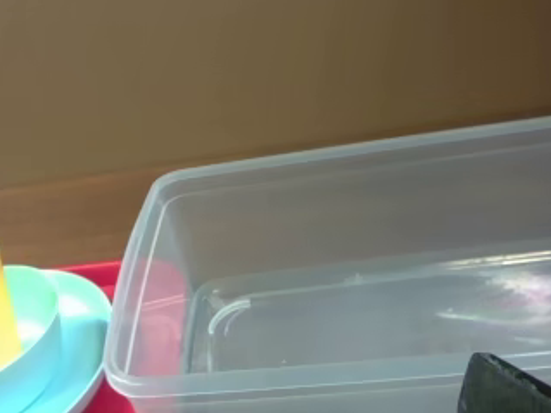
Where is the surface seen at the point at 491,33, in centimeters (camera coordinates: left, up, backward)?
(-21.4, 17.4, -58.8)

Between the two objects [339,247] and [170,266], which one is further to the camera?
[339,247]

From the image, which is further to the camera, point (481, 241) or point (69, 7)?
point (69, 7)

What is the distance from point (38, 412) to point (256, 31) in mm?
406

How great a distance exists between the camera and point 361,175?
0.366 m

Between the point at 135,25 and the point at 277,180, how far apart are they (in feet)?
0.954

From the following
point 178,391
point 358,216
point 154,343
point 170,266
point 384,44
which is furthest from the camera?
point 384,44

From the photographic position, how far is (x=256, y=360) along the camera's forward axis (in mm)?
353

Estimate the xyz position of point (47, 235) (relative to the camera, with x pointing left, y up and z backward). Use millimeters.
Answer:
(221, -29, -521)

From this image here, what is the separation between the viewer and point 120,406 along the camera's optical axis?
32.7cm

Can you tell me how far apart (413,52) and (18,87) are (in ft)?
1.384

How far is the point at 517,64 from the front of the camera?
23.88 inches

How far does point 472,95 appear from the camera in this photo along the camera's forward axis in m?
0.621

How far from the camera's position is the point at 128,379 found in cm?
21.3

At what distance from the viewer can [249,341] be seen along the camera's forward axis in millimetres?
367

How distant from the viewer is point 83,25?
0.547 meters

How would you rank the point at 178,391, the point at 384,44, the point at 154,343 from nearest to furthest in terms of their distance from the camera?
the point at 178,391 < the point at 154,343 < the point at 384,44

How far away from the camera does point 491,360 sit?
3.75 inches

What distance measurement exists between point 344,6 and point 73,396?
1.424 feet

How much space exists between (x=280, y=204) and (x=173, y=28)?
0.279m

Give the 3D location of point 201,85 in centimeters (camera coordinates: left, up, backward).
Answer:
(8.0, 13.0, -59.1)

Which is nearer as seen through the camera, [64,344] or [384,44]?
[64,344]

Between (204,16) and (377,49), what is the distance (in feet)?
0.591
